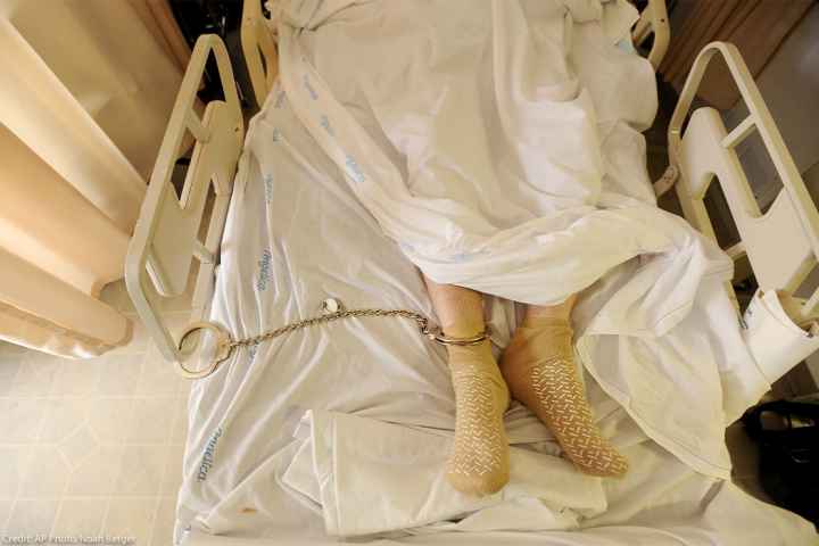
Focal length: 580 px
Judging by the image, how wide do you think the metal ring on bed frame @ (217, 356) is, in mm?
About 78 millimetres across.

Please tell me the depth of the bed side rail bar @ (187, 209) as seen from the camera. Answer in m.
Roughly 0.919 metres from the viewpoint.

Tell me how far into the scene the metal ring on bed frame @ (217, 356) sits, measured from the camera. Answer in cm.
About 89.9 centimetres from the camera.

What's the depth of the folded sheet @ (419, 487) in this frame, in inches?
Somewhere near 31.5 inches.

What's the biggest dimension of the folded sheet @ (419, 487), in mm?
It comes to about 438 millimetres.

